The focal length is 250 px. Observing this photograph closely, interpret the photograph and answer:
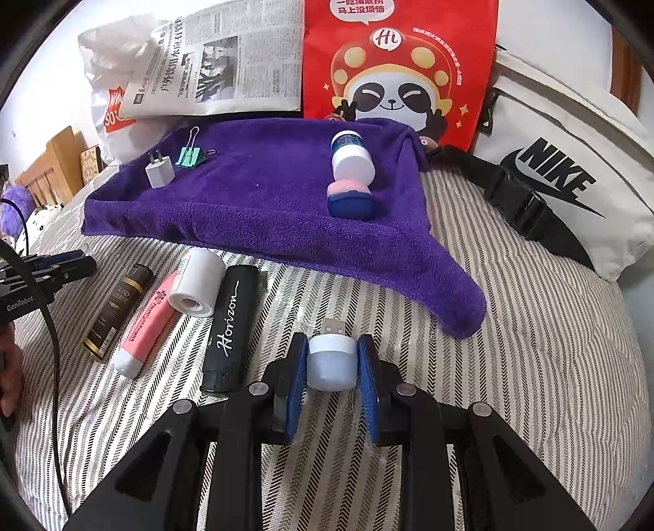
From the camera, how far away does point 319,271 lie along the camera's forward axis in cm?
15.8

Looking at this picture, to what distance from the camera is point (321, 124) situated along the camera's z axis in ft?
0.873

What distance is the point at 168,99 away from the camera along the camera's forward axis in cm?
22.7

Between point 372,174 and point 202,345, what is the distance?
18.3 centimetres

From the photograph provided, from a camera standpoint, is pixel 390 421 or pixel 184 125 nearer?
pixel 390 421

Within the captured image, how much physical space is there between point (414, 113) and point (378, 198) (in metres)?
0.149

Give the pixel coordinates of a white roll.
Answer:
(196, 286)

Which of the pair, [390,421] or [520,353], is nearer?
[390,421]

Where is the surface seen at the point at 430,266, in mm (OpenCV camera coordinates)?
(51, -6, 124)

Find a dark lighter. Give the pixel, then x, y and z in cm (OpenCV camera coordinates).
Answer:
(116, 310), at (-14.5, 2.2, 12.2)

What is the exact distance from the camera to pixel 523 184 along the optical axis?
0.608 ft

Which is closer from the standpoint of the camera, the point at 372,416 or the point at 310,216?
the point at 372,416

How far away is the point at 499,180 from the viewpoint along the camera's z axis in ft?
0.687

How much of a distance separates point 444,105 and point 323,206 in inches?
8.18

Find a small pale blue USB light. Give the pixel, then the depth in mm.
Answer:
[331,361], 101 mm

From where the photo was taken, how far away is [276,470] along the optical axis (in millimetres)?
85

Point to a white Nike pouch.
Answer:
(564, 179)

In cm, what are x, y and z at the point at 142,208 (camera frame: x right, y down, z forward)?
(-14.9, -5.4, 15.1)

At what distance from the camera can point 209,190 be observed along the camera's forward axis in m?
0.215

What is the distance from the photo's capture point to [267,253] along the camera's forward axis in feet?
0.519

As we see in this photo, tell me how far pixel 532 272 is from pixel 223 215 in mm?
242

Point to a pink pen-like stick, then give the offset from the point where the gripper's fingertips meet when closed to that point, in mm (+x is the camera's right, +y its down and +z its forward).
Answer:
[145, 326], offset (-109, -8, -15)
